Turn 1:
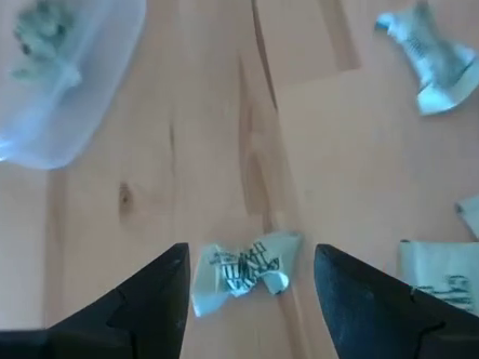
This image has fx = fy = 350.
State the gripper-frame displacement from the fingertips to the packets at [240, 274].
left by 0.002 metres / down by 0.022 metres / forward by 0.027 metres
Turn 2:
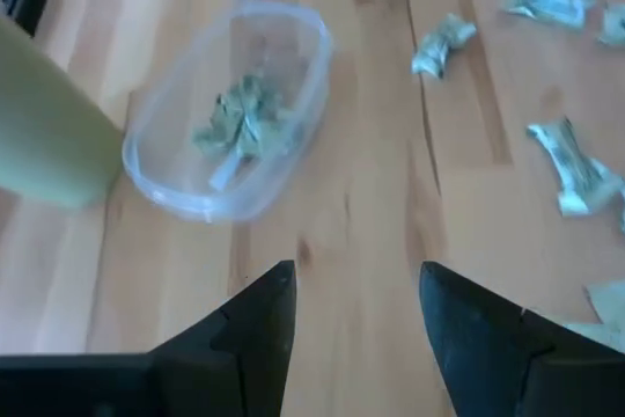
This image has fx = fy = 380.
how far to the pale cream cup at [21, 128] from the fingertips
0.213 metres
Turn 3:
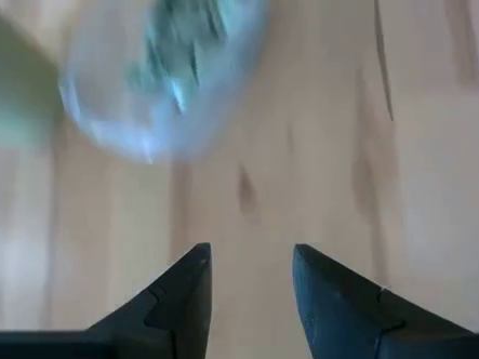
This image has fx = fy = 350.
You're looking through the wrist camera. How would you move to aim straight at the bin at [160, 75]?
left by 0.048 metres / up by 0.053 metres
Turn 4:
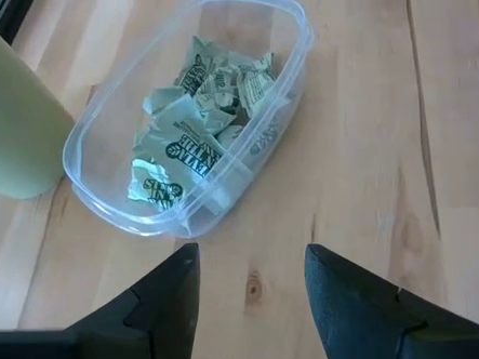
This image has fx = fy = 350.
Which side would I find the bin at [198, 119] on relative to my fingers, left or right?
left
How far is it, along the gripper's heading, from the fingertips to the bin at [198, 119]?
0.081 metres
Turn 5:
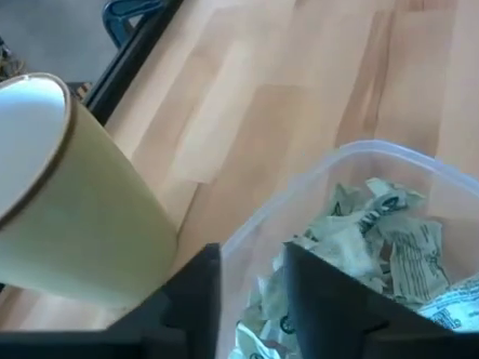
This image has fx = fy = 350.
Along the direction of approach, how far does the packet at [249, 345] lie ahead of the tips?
0.038 metres
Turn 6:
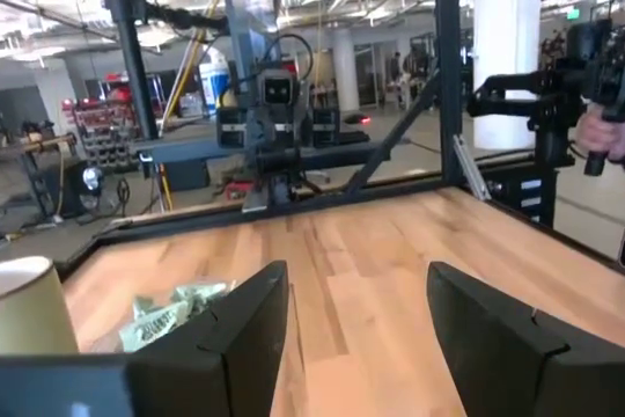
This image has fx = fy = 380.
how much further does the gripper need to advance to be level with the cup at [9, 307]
0.168 metres
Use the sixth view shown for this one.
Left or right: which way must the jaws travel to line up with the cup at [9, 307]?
left
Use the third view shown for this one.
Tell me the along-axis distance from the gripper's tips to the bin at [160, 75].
0.131 metres
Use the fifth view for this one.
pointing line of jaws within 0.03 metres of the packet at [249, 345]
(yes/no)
no
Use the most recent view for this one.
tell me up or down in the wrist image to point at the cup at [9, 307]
down
